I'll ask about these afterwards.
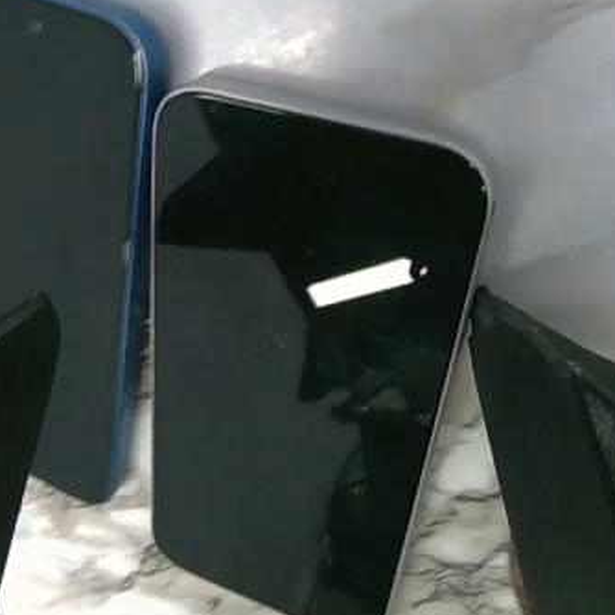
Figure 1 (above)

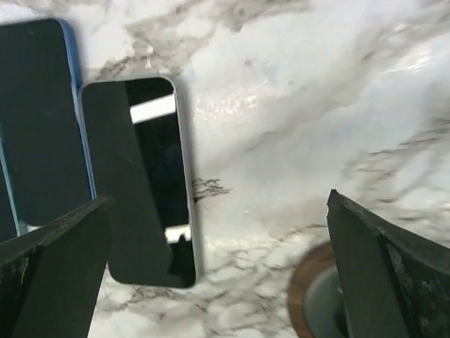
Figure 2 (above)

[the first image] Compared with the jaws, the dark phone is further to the left in the image.
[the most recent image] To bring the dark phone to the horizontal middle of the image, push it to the right.
